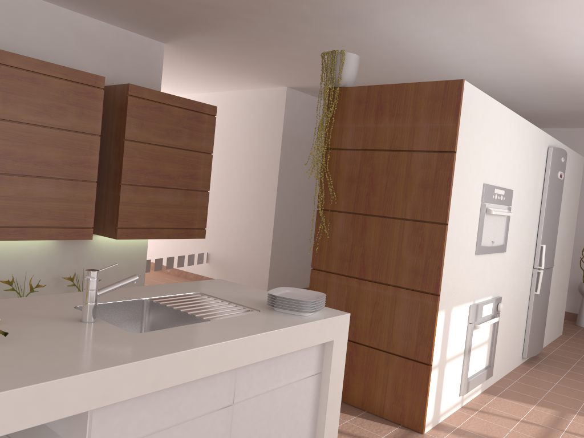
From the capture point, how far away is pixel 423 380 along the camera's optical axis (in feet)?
9.42

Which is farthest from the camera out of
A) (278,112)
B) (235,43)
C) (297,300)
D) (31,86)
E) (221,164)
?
(221,164)

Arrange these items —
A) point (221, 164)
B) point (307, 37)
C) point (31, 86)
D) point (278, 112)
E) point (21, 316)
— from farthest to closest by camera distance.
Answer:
point (221, 164)
point (278, 112)
point (307, 37)
point (31, 86)
point (21, 316)

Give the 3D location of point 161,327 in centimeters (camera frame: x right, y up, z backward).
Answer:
(-53, -44, -204)

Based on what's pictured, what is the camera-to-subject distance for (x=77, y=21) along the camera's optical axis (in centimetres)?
386

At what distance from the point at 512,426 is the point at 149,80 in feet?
12.5

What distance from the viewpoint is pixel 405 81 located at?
4991 millimetres

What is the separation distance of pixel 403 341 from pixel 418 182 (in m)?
0.93

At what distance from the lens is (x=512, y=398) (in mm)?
3571

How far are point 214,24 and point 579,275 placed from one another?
555 cm

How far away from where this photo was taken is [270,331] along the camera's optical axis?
5.82ft

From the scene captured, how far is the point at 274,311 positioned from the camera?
6.82 feet

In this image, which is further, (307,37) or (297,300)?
(307,37)

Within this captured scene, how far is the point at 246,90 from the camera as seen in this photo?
245 inches

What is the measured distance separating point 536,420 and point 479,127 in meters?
1.89

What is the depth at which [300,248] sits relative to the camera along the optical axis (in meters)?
6.33

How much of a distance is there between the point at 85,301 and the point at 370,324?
188 cm

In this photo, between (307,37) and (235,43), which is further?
(235,43)

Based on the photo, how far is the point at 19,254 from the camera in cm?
372

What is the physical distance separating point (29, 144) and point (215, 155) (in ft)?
10.8

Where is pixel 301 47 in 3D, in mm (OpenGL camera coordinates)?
(83, 1421, -4195)

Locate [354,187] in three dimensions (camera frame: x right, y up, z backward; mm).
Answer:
(394, 200, -3189)

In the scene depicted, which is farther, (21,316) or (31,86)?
(31,86)
